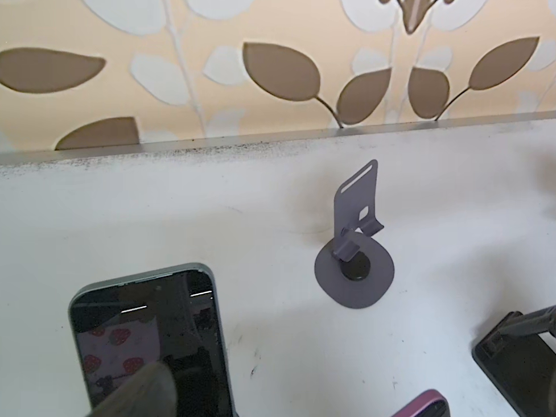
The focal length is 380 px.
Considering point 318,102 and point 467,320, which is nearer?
point 467,320

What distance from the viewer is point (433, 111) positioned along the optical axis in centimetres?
56.5

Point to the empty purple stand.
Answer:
(354, 234)

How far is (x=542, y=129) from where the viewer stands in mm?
536

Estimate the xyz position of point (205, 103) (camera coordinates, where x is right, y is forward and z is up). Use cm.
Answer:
(-9.0, 52.0, 13.0)

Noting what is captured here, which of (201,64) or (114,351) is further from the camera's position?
(201,64)

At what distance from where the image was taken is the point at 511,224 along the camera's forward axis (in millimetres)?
437

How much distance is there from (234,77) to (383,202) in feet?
0.78

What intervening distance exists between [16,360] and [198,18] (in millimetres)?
340

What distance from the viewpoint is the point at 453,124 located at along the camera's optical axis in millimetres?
565

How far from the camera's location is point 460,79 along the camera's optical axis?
1.714 feet

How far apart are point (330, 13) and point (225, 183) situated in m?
0.23

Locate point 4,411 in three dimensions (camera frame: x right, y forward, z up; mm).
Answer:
(-204, 369, -144)

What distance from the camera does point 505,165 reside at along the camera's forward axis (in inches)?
19.44

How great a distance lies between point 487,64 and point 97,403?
0.57 m

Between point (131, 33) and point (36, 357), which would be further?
point (131, 33)

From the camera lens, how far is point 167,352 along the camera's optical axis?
244 mm

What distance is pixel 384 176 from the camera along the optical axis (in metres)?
0.49
